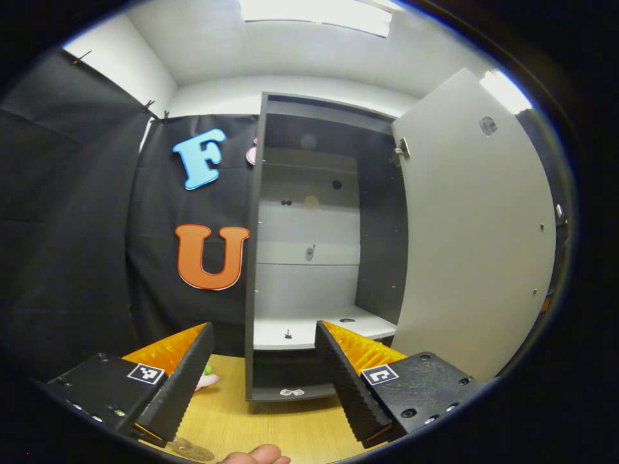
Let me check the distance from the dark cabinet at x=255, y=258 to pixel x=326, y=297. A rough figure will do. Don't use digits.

three hundred eighty-six millimetres

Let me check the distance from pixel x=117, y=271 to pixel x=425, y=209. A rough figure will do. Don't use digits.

one thousand six millimetres

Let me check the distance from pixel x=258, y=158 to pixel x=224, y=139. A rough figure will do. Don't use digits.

six hundred seventy-four millimetres

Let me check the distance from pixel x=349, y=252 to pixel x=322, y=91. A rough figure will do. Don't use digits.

one thousand five hundred seventeen millimetres

